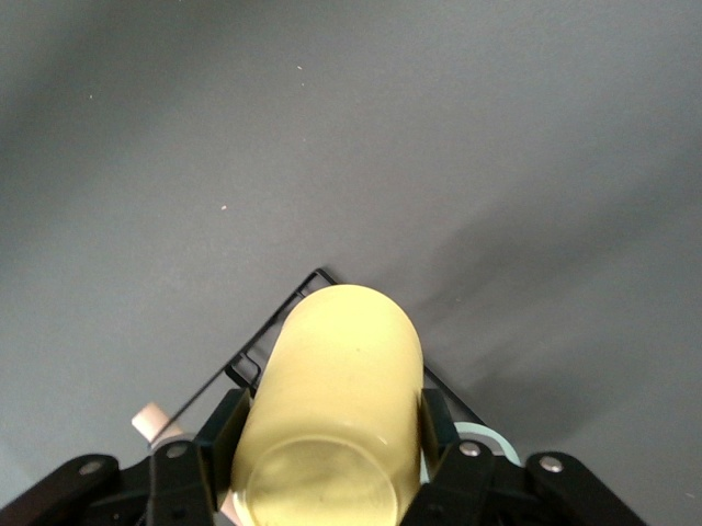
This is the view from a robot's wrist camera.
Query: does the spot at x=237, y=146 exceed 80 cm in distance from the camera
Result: no
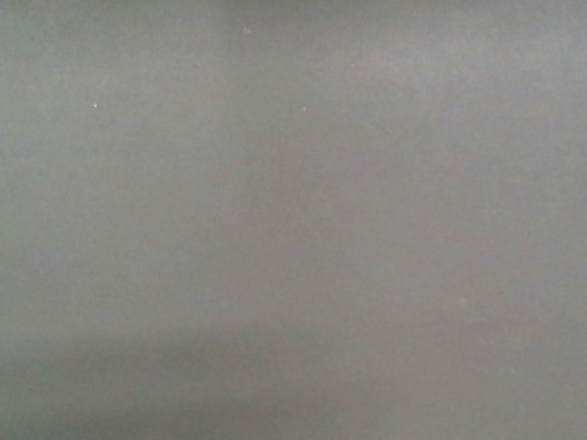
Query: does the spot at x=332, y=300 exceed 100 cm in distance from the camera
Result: no
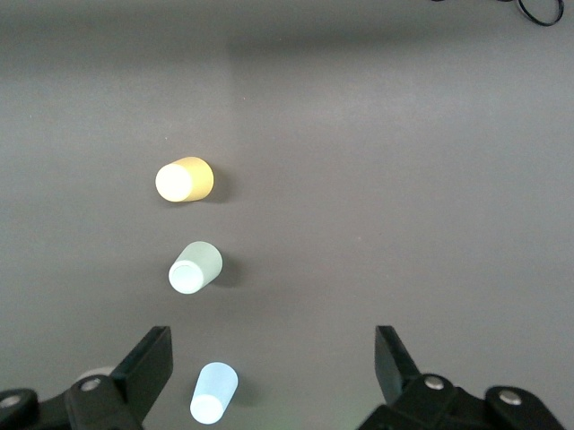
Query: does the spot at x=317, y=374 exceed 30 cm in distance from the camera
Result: yes
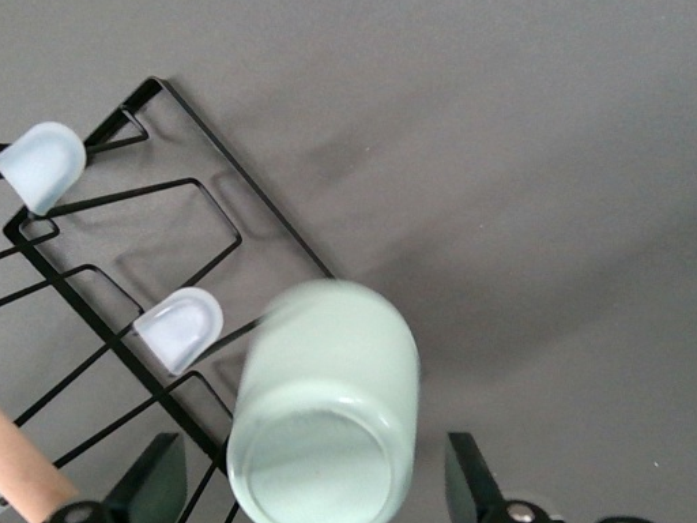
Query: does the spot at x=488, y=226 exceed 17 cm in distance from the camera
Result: yes
